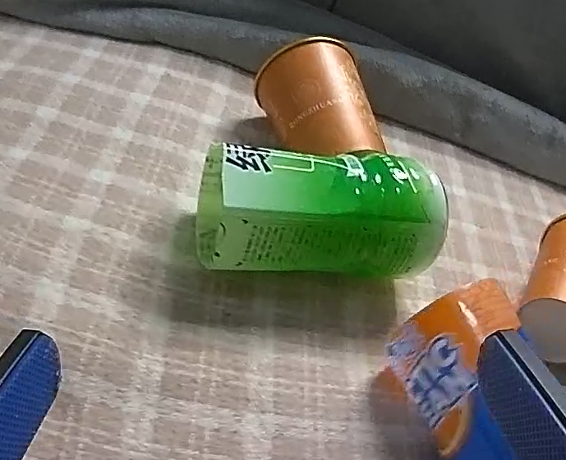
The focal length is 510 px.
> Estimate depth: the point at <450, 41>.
It's about 40 centimetres away.
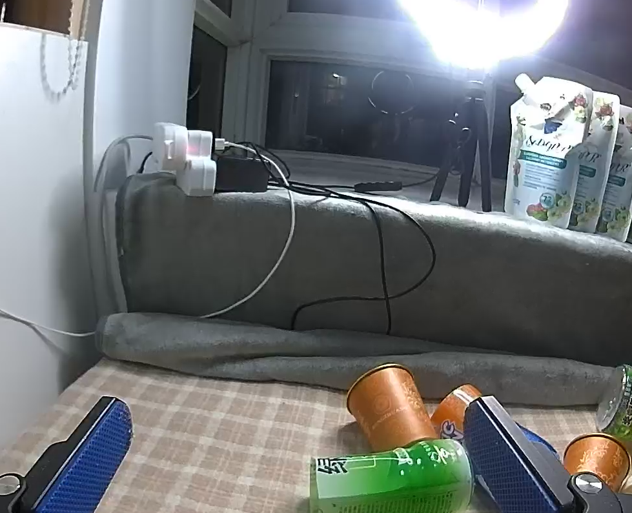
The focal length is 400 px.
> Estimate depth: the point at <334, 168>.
It's about 118 centimetres away.
